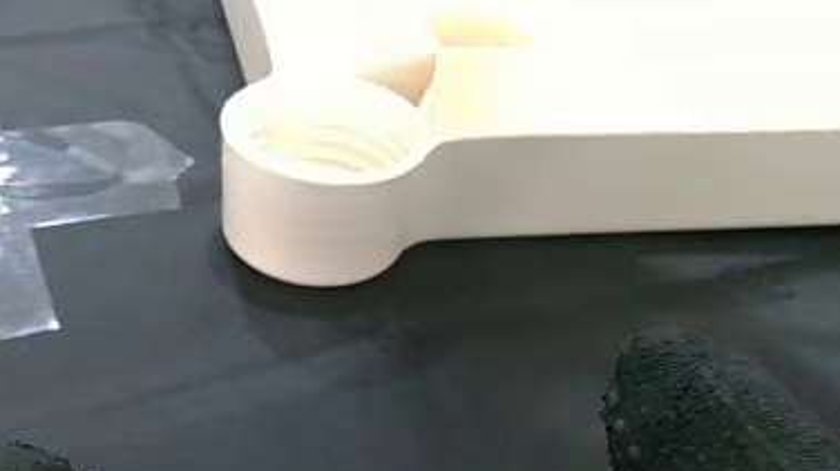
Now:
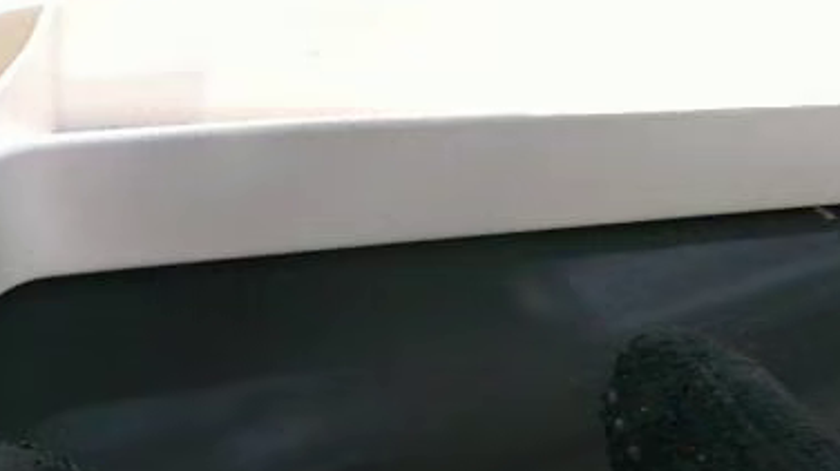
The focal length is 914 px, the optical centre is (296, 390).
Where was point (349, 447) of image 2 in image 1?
hidden
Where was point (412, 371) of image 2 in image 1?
hidden
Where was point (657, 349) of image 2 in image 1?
on the gripper
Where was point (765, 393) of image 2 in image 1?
on the gripper
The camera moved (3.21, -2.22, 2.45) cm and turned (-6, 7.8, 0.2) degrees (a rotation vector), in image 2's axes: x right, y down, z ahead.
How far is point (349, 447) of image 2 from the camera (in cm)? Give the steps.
Match in image 1: hidden, so can't triangulate
Estimated depth ≈ 18.1 cm
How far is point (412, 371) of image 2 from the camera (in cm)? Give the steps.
Match in image 1: hidden, so can't triangulate
Estimated depth ≈ 19.4 cm
